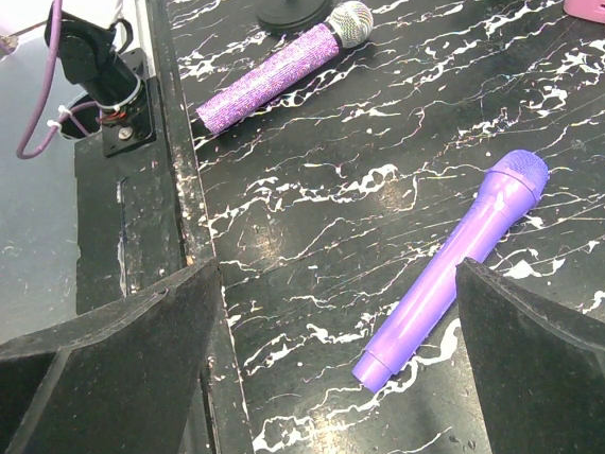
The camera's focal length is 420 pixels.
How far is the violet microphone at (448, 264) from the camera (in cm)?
33.6
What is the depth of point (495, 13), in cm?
50.0
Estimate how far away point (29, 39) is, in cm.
72.2
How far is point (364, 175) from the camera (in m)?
0.43
